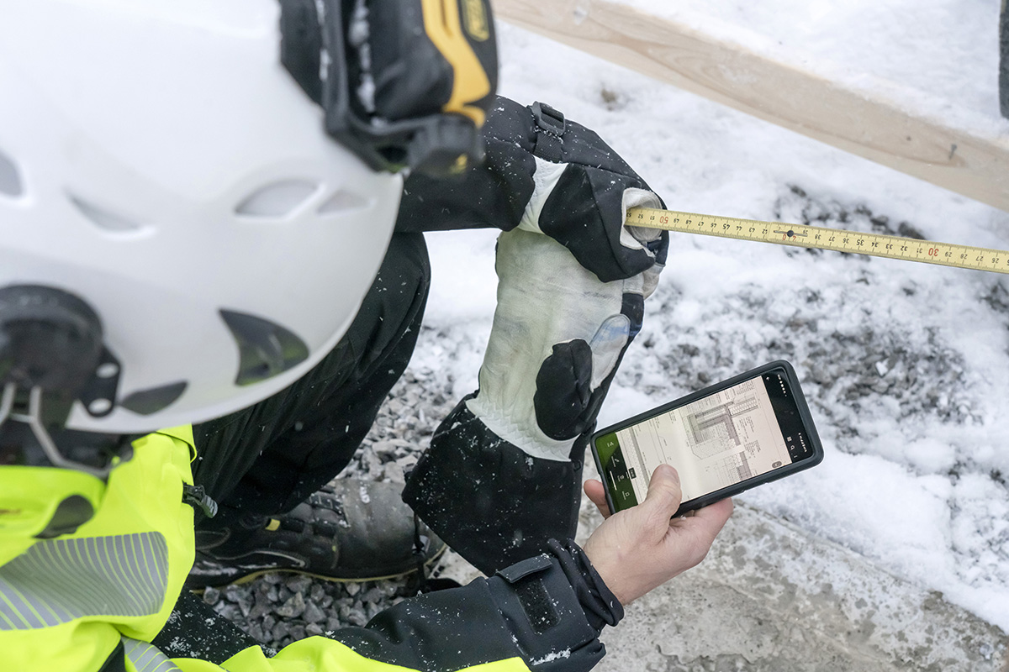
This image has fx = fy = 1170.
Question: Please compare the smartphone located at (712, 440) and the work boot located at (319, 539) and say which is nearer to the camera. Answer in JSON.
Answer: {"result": "smartphone"}

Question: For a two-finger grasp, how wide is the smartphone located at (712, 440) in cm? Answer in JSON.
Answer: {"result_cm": 8.3}

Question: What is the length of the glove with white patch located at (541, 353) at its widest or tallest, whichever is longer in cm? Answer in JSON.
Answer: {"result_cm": 34.2}

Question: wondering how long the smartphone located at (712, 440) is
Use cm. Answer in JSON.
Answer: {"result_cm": 16.6}

